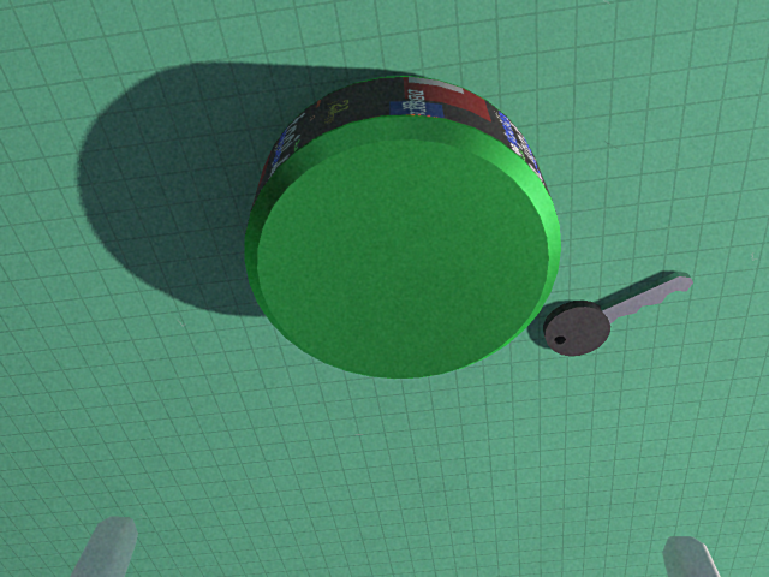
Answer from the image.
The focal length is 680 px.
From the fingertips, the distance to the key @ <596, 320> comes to 14 cm.
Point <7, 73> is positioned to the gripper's left.
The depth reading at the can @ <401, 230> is 17 cm.
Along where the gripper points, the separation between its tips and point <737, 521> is 13 cm.
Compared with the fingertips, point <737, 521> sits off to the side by 15 cm to the right.
